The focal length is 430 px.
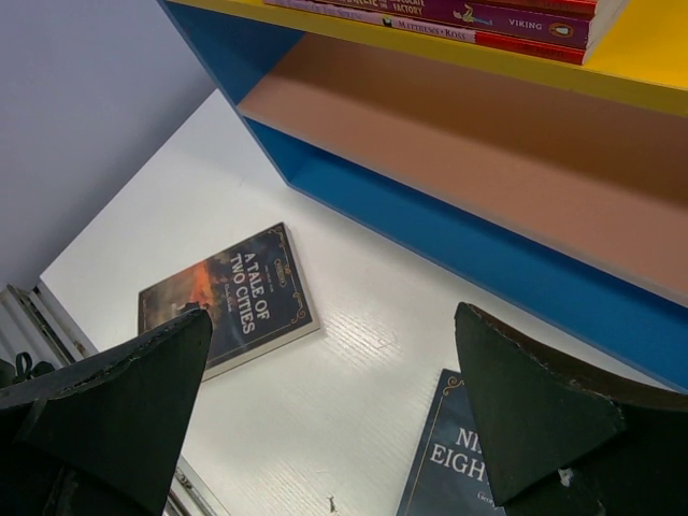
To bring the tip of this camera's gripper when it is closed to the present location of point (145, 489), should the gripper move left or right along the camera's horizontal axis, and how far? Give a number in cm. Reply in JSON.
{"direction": "left", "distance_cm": 4.2}

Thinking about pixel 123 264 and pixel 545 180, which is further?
pixel 123 264

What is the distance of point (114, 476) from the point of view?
8.7 centimetres

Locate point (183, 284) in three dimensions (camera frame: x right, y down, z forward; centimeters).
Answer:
(-19.8, 2.8, 51.5)

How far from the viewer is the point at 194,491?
0.411 metres

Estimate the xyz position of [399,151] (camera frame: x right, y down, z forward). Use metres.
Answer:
(0.043, -0.089, 0.344)

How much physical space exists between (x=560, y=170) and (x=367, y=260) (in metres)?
0.230

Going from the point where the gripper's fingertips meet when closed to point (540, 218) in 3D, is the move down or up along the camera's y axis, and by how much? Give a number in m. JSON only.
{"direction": "up", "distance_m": 0.047}

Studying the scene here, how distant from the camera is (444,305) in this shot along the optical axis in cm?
42.0

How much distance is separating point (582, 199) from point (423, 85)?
169mm

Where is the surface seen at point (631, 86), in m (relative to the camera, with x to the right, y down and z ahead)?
(0.106, -0.064, 0.155)

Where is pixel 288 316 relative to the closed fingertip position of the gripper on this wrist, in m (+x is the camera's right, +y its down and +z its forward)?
(-0.054, 0.039, 0.293)

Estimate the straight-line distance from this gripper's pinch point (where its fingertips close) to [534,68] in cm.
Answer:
13.2

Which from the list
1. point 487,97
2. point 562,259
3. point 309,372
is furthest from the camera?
point 309,372

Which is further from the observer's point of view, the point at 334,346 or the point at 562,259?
the point at 334,346

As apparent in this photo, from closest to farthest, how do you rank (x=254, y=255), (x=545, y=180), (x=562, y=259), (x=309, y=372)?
(x=545, y=180) < (x=562, y=259) < (x=309, y=372) < (x=254, y=255)

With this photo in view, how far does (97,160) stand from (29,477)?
2.368ft

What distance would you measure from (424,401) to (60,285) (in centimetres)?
54.7

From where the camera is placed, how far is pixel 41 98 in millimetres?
579

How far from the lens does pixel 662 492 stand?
5.6 centimetres

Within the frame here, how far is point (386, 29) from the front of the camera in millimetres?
213

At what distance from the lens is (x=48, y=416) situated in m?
0.068

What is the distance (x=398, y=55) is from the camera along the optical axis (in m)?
0.395

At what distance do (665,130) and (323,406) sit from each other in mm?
351

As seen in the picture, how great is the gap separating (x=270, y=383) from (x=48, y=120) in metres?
0.502

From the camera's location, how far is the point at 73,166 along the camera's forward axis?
64.6 cm

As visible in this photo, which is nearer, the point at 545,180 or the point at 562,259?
the point at 545,180
